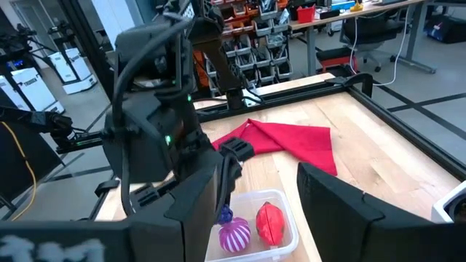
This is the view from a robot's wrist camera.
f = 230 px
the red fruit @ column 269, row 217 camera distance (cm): 37.6
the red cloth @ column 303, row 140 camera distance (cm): 58.0
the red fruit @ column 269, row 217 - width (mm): 44
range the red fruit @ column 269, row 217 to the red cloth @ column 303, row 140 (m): 0.261
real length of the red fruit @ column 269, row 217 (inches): 2.5
